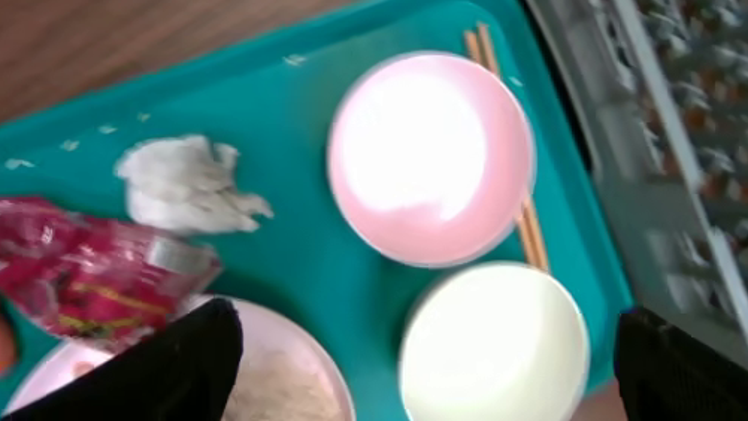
> The red wrapper must be brought in line with the gripper. Does it move left or right in the image?
Right
> what side of the plate located at (273, 333) is the gripper on, horizontally speaking, in this image?
Right
> If the camera-carrying gripper advances 10 centimeters, do the fingertips stop short of the point even with the plate located at (273, 333)? Write 1 for yes and 0 for no.
1
